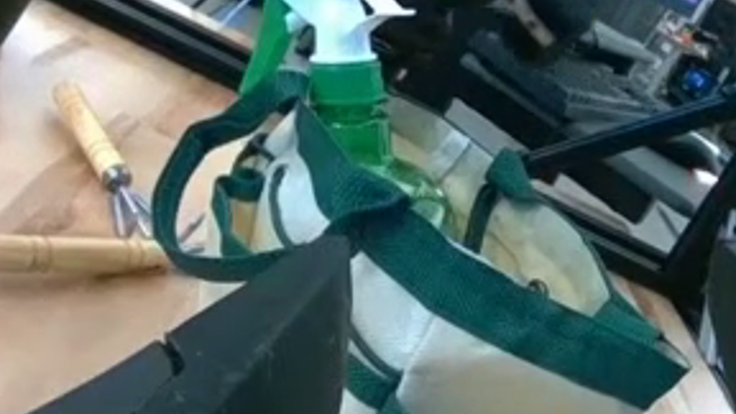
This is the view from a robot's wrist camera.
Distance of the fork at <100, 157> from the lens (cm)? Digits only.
48

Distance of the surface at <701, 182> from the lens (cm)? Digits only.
91

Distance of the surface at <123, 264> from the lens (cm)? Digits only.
42

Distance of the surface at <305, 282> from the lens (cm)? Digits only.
9

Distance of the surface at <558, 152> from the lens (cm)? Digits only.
72

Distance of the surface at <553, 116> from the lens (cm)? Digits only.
88

